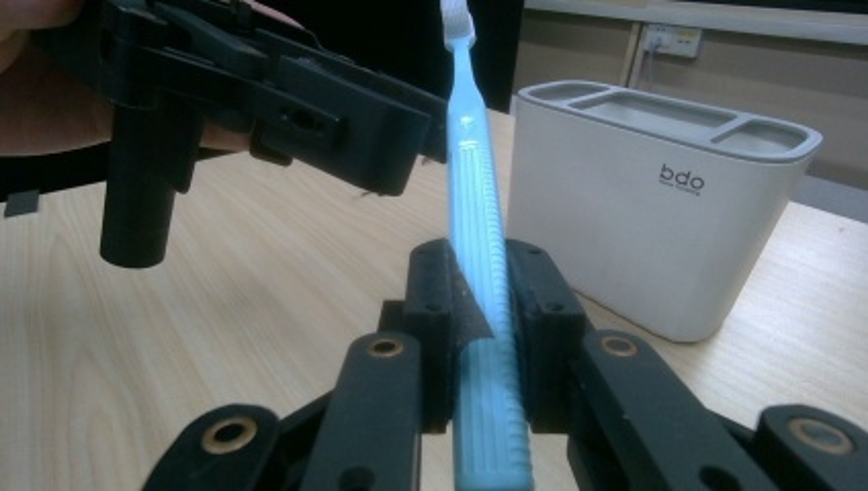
The box at (x=656, y=176) should sit in the middle of the final image. Adding canvas is not allowed, only trimming: which side, right or left? -> left
Would the horizontal pixel coordinate of the centre be smaller than that of the box at (x=656, y=176)? -> yes
